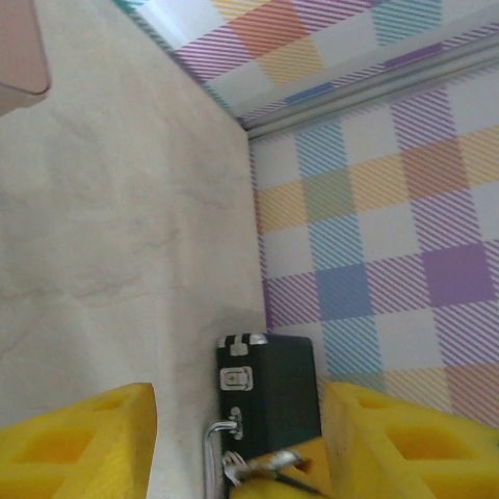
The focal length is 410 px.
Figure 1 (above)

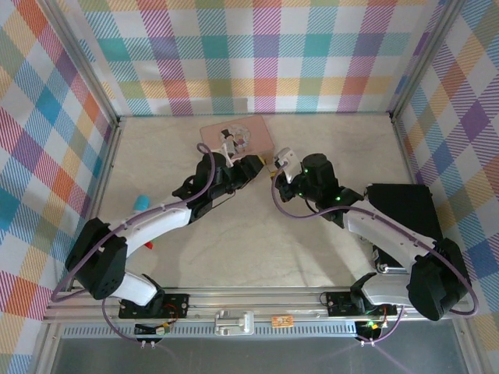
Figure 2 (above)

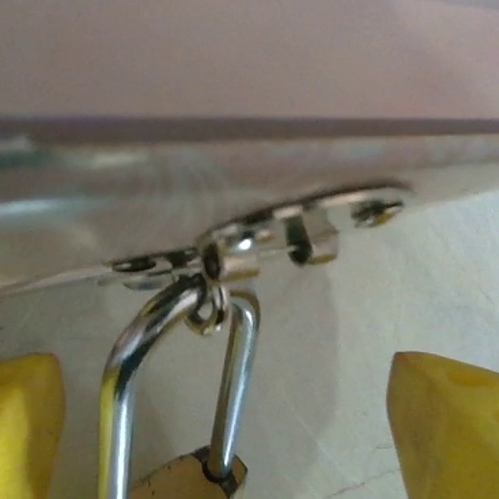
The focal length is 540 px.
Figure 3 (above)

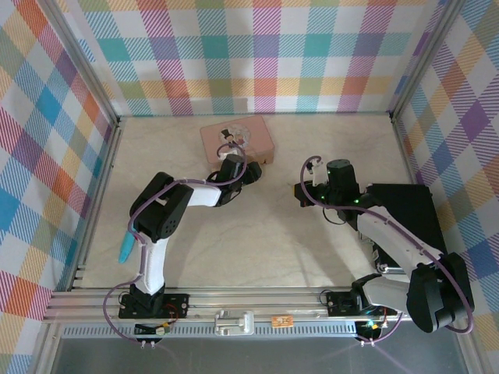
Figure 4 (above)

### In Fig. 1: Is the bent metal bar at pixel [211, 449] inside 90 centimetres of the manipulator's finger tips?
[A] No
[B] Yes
[B]

